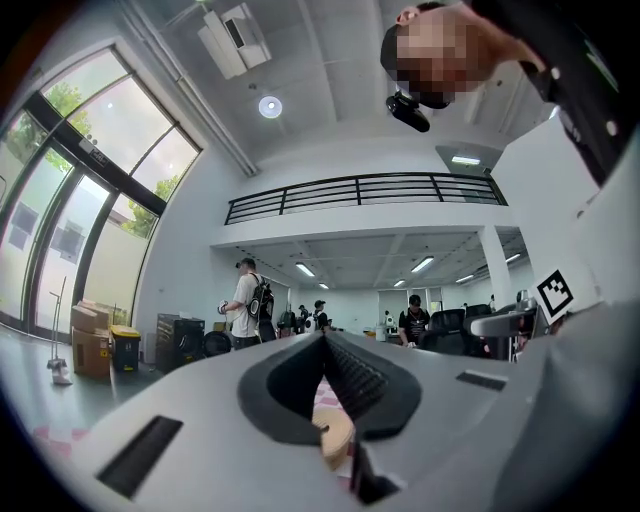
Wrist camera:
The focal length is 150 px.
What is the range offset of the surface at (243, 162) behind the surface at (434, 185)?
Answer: Roughly 120 centimetres.
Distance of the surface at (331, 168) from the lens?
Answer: Roughly 319 centimetres.
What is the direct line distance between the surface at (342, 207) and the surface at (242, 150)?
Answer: Roughly 320 centimetres.
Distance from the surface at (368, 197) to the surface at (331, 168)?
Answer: Roughly 131 centimetres.
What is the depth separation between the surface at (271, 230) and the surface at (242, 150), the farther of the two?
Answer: Roughly 57 centimetres.
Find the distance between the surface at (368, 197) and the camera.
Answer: Roughly 256 centimetres.
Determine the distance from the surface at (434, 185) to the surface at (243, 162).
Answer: Roughly 467 centimetres.
